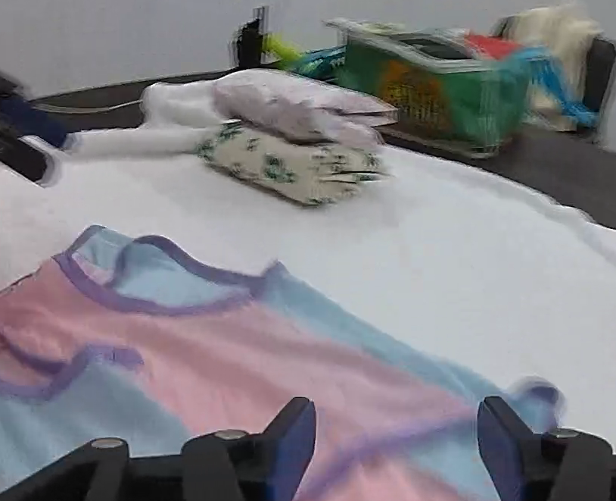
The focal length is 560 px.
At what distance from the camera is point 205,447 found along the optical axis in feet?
0.298

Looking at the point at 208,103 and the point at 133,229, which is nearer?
the point at 133,229

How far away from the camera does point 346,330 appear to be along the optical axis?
367mm

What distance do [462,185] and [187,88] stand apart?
1.242 feet

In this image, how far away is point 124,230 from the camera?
1.548 feet

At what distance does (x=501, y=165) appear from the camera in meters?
0.747

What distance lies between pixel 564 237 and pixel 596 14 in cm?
224.6

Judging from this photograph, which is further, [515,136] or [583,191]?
[515,136]

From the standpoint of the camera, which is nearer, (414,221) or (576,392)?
(576,392)

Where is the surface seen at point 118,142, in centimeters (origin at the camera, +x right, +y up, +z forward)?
(-22.8, 12.7, 64.0)

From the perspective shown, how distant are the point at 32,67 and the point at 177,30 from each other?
687 mm

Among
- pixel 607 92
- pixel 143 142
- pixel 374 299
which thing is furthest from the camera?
pixel 607 92

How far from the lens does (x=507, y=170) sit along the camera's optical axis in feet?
2.398

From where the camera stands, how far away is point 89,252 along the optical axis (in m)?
0.418

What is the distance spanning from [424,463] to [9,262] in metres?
0.348

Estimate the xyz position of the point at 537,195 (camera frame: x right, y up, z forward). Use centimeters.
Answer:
(25.9, 6.4, 60.4)

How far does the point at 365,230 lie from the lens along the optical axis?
50.7cm

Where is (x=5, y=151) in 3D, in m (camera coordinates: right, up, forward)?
(-0.165, 0.054, 0.272)

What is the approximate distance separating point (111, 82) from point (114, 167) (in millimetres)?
1869

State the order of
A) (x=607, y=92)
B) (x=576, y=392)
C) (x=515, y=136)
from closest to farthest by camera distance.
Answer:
(x=576, y=392) → (x=515, y=136) → (x=607, y=92)

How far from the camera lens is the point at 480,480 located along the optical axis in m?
0.255

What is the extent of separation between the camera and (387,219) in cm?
53.4

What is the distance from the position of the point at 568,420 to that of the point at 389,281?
17.8 centimetres
